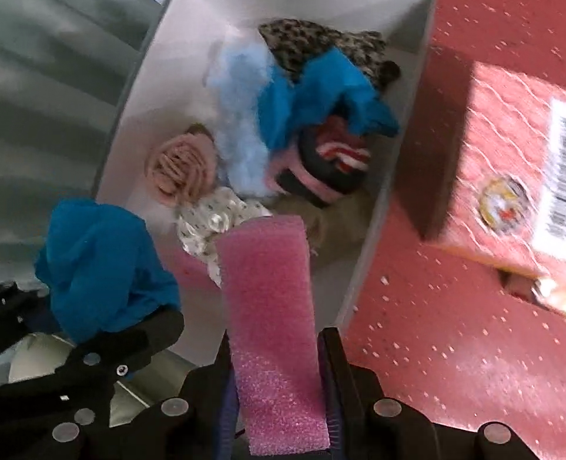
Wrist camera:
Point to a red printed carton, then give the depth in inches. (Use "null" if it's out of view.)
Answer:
(547, 173), 4.2 inches
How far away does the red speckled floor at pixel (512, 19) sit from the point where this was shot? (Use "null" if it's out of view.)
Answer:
9.3 inches.
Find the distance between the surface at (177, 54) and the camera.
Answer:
10.7 inches.
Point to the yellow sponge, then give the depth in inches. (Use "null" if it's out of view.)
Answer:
null
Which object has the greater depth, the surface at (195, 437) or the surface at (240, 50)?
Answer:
The surface at (240, 50).
